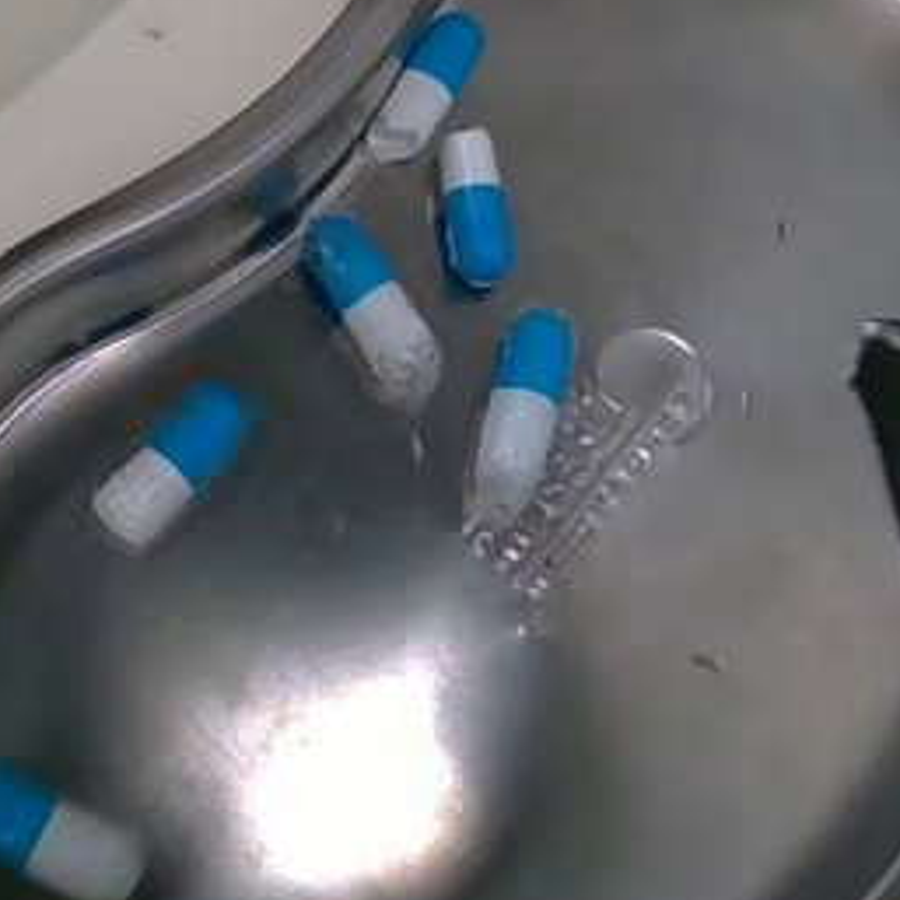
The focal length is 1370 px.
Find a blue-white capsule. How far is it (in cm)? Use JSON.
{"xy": [446, 50], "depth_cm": 16.7}
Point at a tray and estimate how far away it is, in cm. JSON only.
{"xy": [810, 68], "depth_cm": 18.9}
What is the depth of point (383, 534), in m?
0.155
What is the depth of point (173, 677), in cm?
14.5
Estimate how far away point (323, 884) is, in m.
0.141
